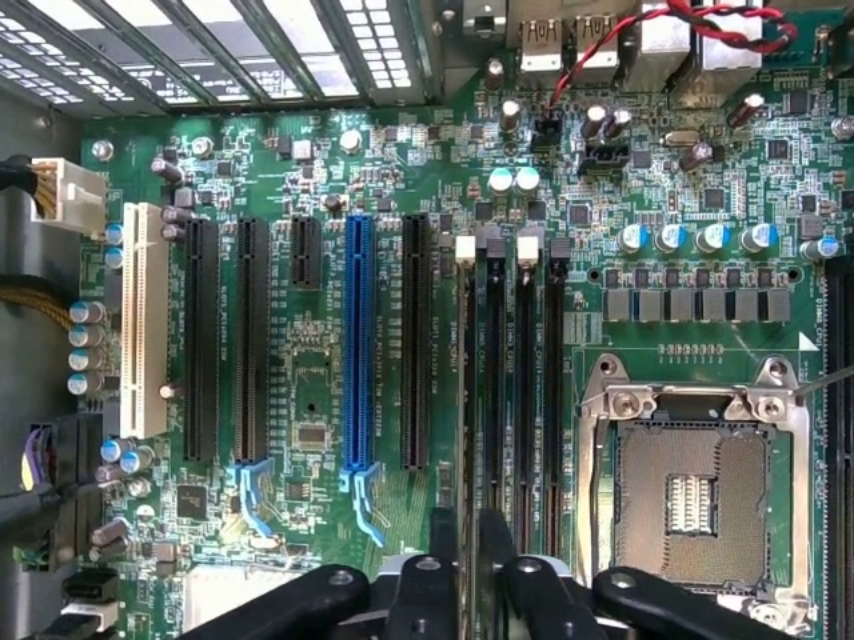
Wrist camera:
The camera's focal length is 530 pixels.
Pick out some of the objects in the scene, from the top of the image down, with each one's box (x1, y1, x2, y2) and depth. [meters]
1. green motherboard: [84, 61, 854, 640]; 0.187 m
2. white power connector: [31, 157, 107, 236]; 0.190 m

